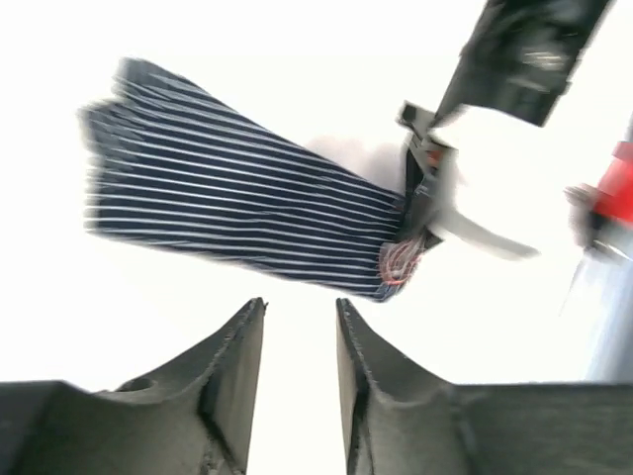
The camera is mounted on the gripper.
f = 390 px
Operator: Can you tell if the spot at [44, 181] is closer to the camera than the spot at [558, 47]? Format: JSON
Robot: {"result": false}
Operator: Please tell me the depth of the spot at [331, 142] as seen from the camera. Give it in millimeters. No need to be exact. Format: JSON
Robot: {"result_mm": 299}
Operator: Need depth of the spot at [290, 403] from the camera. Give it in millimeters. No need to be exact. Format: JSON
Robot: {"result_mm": 268}
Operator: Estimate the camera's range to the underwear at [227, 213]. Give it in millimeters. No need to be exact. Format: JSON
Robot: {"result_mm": 261}
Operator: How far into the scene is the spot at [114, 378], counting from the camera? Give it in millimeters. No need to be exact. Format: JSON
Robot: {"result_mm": 229}
